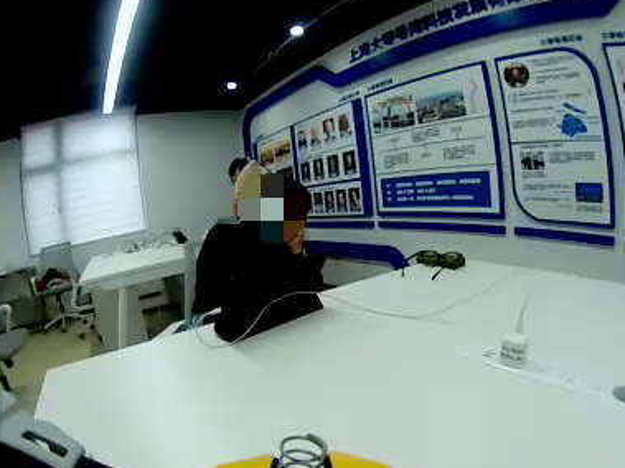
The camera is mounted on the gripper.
What is the true 3D distance from point (383,267) to point (381,104) (meters)? Answer in JSON.
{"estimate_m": 1.44}
Find the depth of point (192,218). In meters, please. Answer in JSON.
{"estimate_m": 4.51}
Now find how far point (202,112) is from point (192,218). In meters, please. Answer in JSON.
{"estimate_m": 1.54}
distance from camera to point (202,112) (meters)? Answer in JSON.
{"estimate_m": 4.59}
